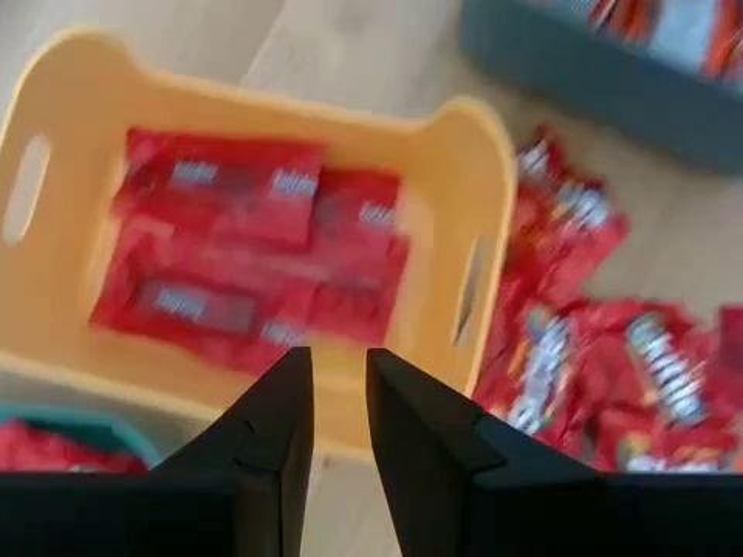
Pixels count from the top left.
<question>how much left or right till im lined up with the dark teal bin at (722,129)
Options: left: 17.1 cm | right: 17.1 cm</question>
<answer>right: 17.1 cm</answer>
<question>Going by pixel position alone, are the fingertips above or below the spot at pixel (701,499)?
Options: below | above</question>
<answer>above</answer>
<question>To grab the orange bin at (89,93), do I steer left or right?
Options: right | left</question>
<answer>left</answer>
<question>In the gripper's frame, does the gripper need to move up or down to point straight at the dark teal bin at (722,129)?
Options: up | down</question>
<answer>up</answer>
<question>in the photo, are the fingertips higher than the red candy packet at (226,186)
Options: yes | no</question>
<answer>no</answer>
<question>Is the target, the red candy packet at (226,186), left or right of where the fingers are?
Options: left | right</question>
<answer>left</answer>
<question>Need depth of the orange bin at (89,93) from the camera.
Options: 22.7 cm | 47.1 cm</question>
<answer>22.7 cm</answer>
